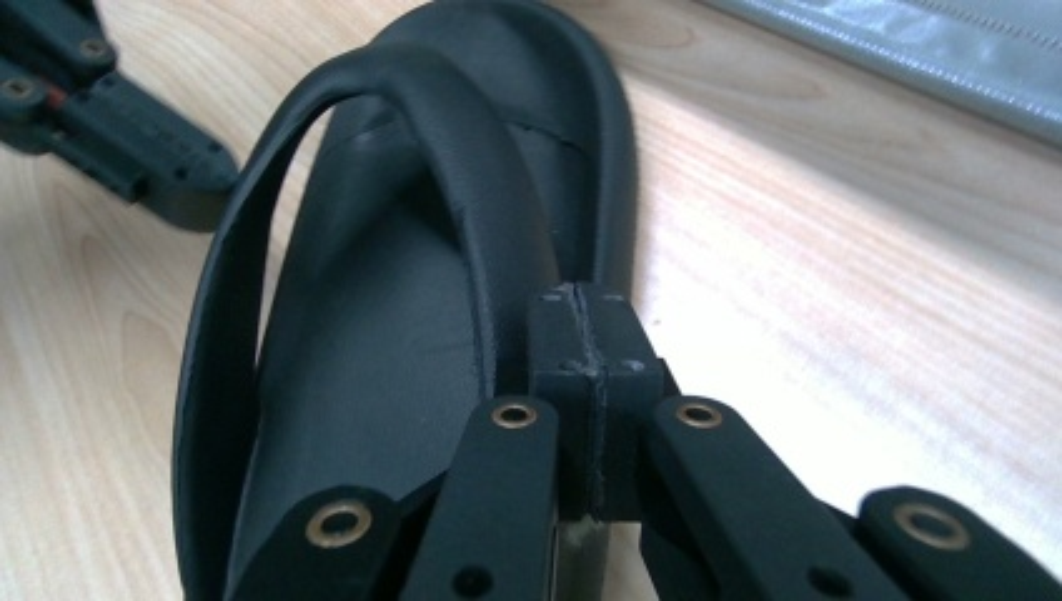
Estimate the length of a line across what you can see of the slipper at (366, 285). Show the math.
True size ≈ 19.2 cm
Endpoints: (172, 487), (596, 47)
Size in the image = sqrt((596 - 172)^2 + (487 - 47)^2) = 611 px
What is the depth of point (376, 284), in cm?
17.8
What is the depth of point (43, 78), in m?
0.132
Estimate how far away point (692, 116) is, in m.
0.182
